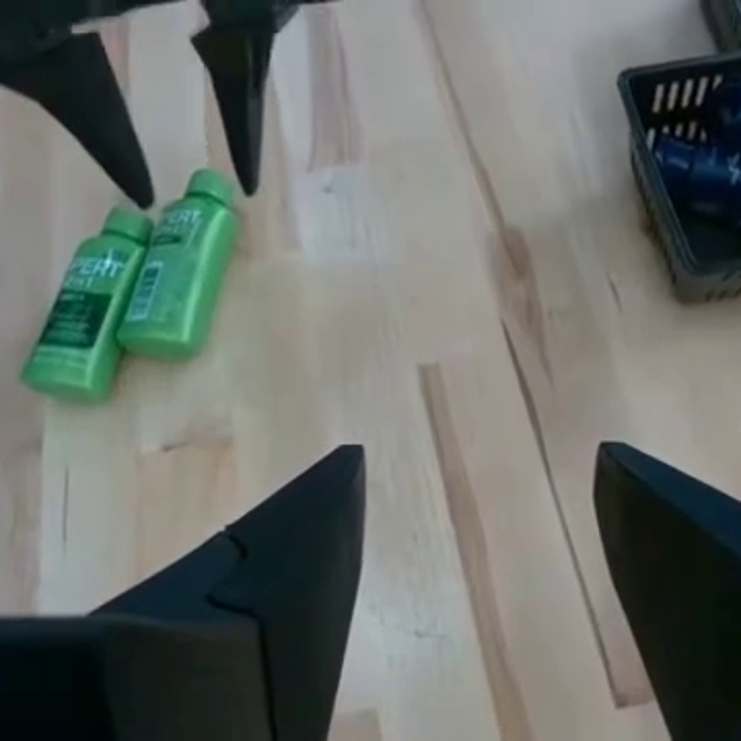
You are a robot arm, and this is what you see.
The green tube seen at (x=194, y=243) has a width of 3.5 centimetres.
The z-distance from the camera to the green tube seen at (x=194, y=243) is 31.8 centimetres.
